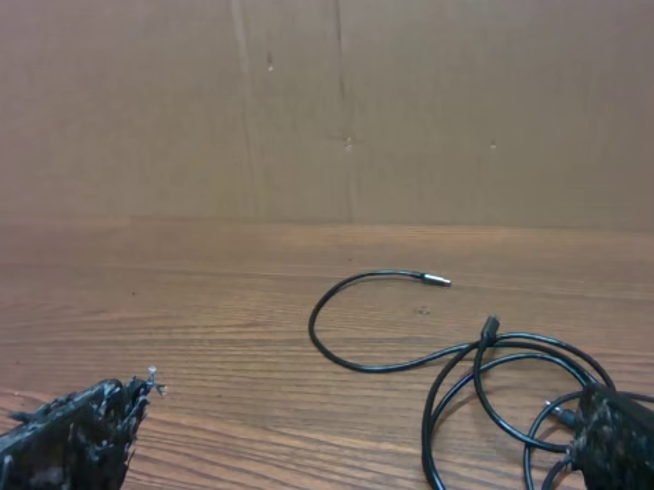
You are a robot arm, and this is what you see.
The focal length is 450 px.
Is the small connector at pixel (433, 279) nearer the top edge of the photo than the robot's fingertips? Yes.
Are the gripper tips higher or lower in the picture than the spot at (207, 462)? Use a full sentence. In the picture, the gripper tips appear higher than the spot at (207, 462).
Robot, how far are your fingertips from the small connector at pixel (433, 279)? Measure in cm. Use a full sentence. The small connector at pixel (433, 279) is located 39.9 cm from the end effector's fingertips.
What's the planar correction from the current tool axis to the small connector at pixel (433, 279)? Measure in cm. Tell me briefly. The gripper should go 7.7 cm right and 16.8 cm down.
